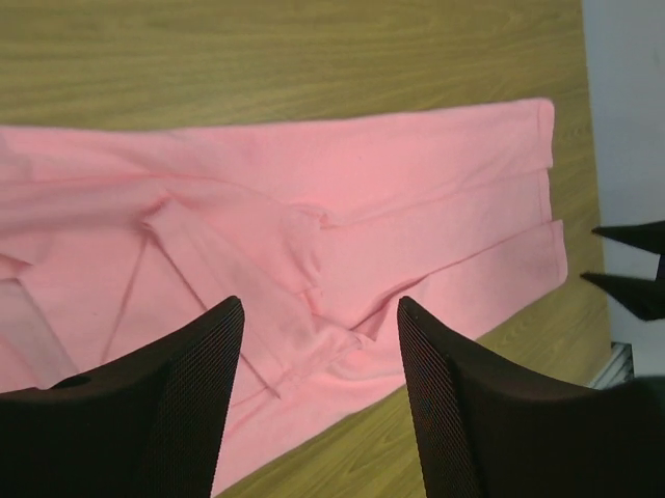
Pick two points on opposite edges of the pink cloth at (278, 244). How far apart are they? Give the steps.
Real span ≈ 25.2 cm
Endpoints: (272, 125), (289, 448)
Span in pixels = √((289 - 272)² + (448 - 125)²) = 323 px
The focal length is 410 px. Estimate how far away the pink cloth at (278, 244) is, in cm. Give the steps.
Depth = focal length × real span / span in pixels = 410 × 25.2 / 323 = 32.0 cm
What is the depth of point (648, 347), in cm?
74.4
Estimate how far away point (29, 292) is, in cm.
21.6
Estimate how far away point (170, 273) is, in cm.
25.9
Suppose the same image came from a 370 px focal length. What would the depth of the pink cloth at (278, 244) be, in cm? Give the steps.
Depth = focal length × real span / span in pixels = 370 × 25.2 / 323 = 28.9 cm
